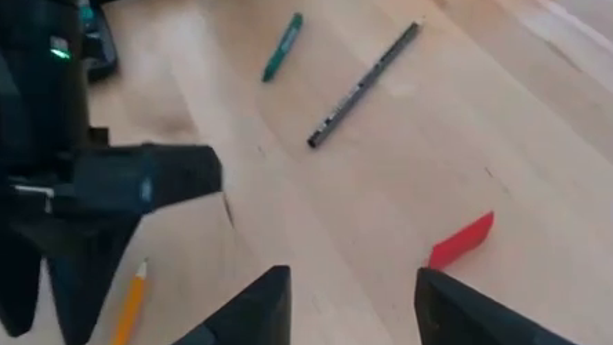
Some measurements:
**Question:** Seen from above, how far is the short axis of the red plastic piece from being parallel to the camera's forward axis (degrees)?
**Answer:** 33

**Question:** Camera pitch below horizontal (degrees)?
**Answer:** 51

